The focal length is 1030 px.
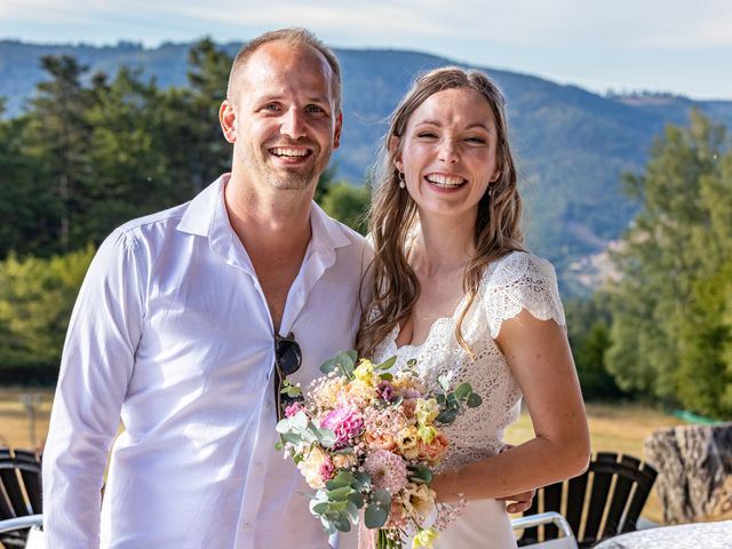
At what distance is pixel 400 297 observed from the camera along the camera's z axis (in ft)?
7.00

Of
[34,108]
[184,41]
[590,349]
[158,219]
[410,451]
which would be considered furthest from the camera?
[590,349]

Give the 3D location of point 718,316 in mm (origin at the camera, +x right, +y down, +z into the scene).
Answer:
(4524, 535, 13250)

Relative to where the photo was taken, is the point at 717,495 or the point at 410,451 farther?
the point at 717,495

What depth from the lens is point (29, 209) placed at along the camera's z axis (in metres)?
9.95

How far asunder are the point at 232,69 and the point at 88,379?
69 cm

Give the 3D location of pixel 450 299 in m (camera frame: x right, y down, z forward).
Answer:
(0.17, 0.05, 2.09)

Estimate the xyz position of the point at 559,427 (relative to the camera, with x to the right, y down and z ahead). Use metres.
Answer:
(0.35, 0.28, 1.86)

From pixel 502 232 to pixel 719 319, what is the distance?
38.9ft

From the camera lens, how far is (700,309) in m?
13.7

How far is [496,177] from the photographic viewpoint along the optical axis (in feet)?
7.07

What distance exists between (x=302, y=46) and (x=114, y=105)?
342 inches

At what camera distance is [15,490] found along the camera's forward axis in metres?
3.18

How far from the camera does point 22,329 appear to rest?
9.77 m

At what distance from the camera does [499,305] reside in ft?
6.37

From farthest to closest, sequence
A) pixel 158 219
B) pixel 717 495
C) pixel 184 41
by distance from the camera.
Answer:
pixel 184 41
pixel 717 495
pixel 158 219

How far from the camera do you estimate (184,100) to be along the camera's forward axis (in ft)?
34.0

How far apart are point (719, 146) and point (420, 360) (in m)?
13.5

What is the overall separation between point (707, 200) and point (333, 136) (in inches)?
501

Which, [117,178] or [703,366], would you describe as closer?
[117,178]

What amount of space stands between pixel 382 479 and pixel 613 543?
3.14 ft

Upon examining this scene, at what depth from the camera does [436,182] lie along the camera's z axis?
2090 millimetres

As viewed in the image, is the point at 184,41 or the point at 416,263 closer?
the point at 416,263
